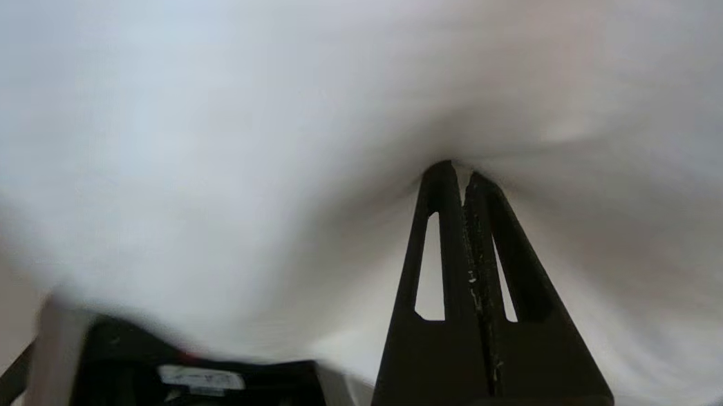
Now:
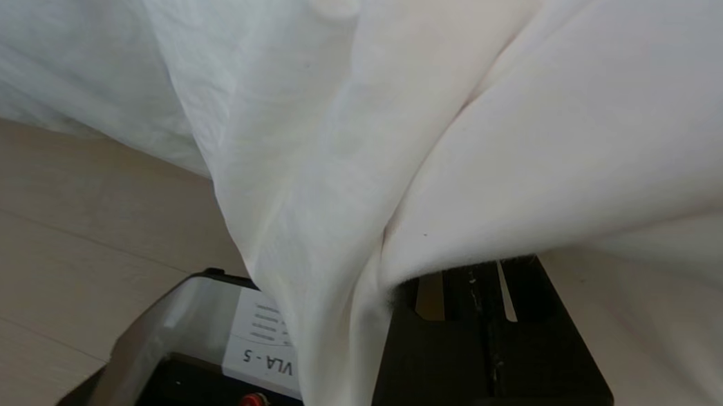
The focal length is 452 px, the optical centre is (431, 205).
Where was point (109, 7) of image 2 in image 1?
out of view
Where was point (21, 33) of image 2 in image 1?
out of view
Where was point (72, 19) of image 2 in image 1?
out of view
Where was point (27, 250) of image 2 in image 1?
out of view
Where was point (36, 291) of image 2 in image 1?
out of view
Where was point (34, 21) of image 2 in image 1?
out of view
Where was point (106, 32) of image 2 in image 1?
out of view
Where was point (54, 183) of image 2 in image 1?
out of view
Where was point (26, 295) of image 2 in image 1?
out of view
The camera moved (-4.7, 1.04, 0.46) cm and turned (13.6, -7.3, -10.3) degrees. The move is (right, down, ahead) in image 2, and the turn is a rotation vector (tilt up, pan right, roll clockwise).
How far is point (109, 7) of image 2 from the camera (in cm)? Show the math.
In image 1: out of view, so can't triangulate
Depth by eye ≈ 25.2 cm
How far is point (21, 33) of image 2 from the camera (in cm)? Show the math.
In image 1: out of view, so can't triangulate
Depth by eye ≈ 29.5 cm
